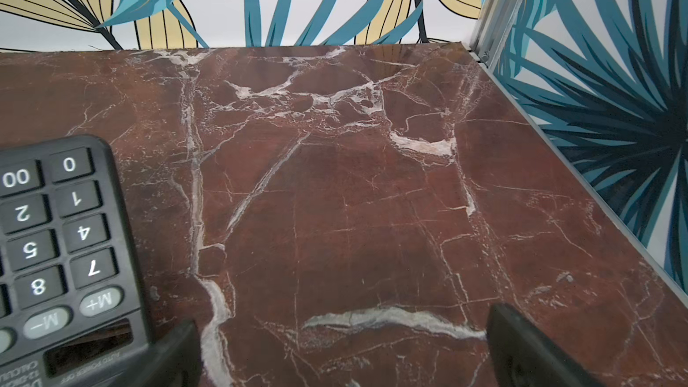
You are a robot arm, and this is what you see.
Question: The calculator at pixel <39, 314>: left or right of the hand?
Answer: left

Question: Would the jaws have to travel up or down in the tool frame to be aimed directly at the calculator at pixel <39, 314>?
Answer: down

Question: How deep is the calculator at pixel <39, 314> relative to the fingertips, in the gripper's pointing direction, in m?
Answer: 0.03

